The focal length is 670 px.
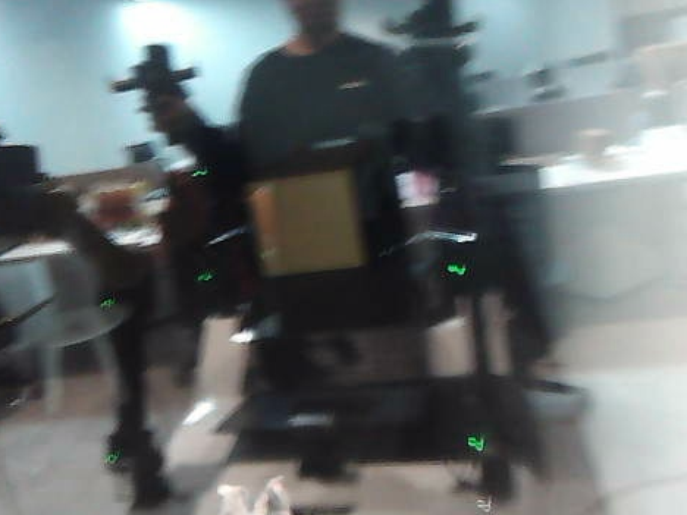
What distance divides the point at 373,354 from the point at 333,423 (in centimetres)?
33.0

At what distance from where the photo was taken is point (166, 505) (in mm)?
1223

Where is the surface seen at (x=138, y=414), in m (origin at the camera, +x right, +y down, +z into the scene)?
(-0.358, 0.274, 1.170)

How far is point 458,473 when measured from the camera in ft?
3.876

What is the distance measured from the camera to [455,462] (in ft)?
3.957

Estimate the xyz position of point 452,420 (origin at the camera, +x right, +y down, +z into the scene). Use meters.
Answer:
(0.207, 0.309, 1.291)

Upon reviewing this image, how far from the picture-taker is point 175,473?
131.1 centimetres

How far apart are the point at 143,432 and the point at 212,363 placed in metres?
0.448

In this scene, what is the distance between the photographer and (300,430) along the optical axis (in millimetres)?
1223

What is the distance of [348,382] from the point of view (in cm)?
151.2

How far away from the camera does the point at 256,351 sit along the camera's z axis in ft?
5.306

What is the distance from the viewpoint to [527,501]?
1.100 meters

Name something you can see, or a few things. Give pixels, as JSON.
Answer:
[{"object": "glass", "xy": [664, 366]}]
